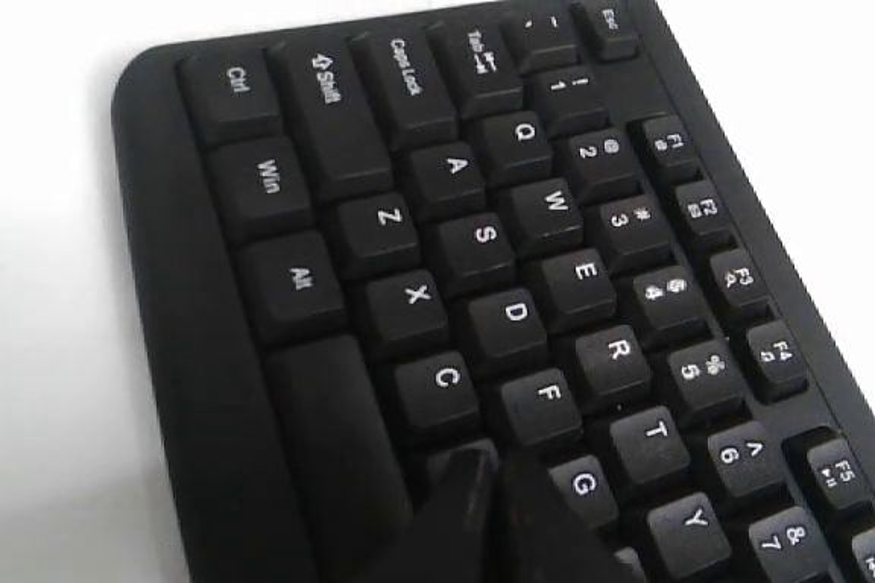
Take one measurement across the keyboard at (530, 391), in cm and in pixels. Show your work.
Physical size ≈ 14.9 cm
Edge pixels: (164, 439), (838, 351)
Size in pixels = √((838 − 164)² + (439 − 351)²) = 680 px
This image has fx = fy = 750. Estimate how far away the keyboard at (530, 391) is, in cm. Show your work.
Distance from the camera = focal length × physical size / size in pixels = 750 × 14.9 / 680 = 16.4 cm
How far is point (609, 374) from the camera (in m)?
0.158
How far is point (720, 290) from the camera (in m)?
0.172
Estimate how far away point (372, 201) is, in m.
0.161
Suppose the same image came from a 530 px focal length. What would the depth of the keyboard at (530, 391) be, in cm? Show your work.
Distance from the camera = focal length × physical size / size in pixels = 530 × 14.9 / 680 = 11.6 cm
